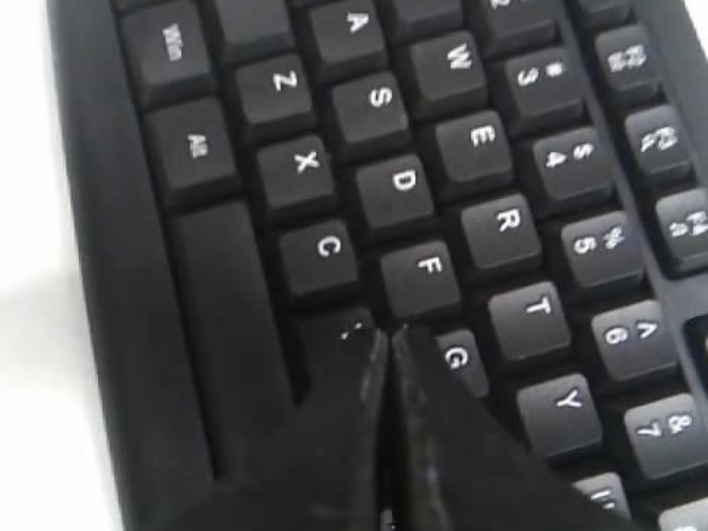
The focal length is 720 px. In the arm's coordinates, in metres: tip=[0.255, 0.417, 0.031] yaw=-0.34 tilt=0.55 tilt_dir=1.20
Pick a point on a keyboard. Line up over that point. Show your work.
Keyboard: at (353, 113)
Spot straight below the gripper: (382, 409)
Offset right in the picture ≈ -0.007 m
Offset up in the picture ≈ 0.062 m
Picture right, in the arm's axes = (cos(yaw), sin(yaw)) = (cos(-0.34), sin(-0.34)) = (0.943, -0.333)
Picture up, in the arm's axes = (-sin(yaw), cos(yaw)) = (0.333, 0.943)
Move = offset right · picture right + offset up · picture up = -0.007 · (0.943, -0.333) + 0.062 · (0.333, 0.943) = (0.014, 0.061) m
New position = tip + move = (0.255, 0.417) + (0.014, 0.061) = (0.269, 0.478) m
Distance to move = √(0.014² + 0.061²) = 0.063 m
Lined up to begin with (within 0.02 m)? 0.063 ≥ 0.02, so no
